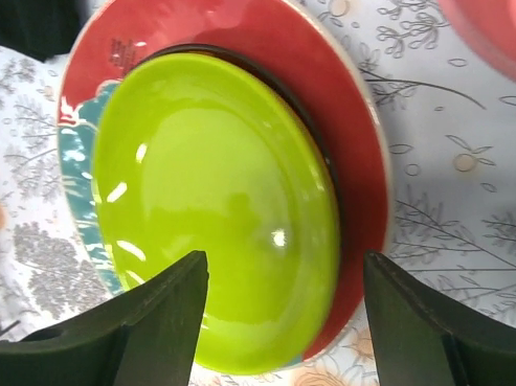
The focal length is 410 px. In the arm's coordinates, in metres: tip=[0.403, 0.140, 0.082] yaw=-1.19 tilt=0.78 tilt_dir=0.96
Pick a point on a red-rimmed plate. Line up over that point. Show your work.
Red-rimmed plate: at (215, 4)
Going straight down, the gripper lands at: (306, 246)
Offset right in the picture ≈ -0.058 m
Offset up in the picture ≈ 0.098 m
Picture right, in the arm's axes = (cos(yaw), sin(yaw)) = (cos(-1.19), sin(-1.19)) = (0.372, -0.928)
Picture up, in the arm's axes = (-sin(yaw), cos(yaw)) = (0.928, 0.372)
Move = offset right × picture right + offset up × picture up = -0.058 × (0.372, -0.928) + 0.098 × (0.928, 0.372) = (0.069, 0.090) m
Target = tip + move = (0.403, 0.140) + (0.069, 0.090) = (0.472, 0.230) m
Distance to move = √(0.069² + 0.090²) = 0.113 m
Lined up to begin with (within 0.02 m)? 0.113 ≥ 0.02, so no
